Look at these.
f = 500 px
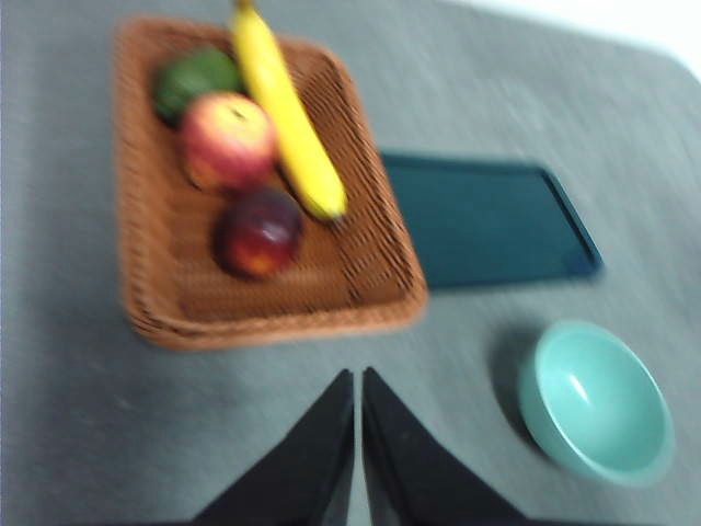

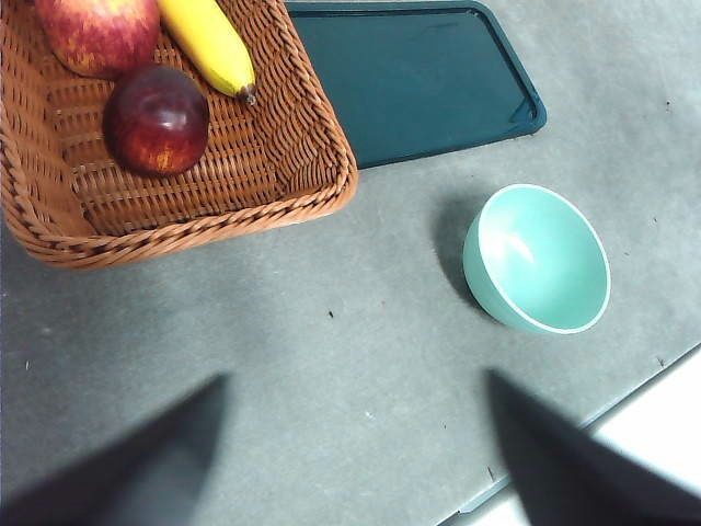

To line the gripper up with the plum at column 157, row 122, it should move 11.4 cm to the left and 4.7 cm up.
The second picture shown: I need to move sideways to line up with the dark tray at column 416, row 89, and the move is 5.3 cm to the right.
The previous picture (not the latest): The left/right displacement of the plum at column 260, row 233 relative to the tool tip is 6.6 cm to the left.
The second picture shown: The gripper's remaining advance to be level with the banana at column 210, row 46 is 26.0 cm.
